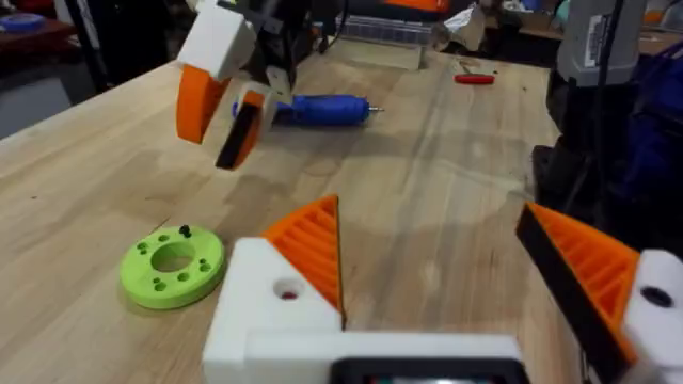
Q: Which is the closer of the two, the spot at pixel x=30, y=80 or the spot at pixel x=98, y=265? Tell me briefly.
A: The spot at pixel x=98, y=265, it seems.
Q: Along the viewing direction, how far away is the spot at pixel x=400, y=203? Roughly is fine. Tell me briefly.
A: It's 18 in away.
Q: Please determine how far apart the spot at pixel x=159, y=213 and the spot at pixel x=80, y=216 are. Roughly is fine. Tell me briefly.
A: Roughly 3 in in a straight line.
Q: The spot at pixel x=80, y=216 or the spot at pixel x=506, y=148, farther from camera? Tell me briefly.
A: The spot at pixel x=506, y=148, by depth.
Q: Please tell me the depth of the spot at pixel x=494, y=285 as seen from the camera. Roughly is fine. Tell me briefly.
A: Somewhere near 15 in.
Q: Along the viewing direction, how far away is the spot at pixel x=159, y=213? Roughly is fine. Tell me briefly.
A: I'd estimate 17 in.
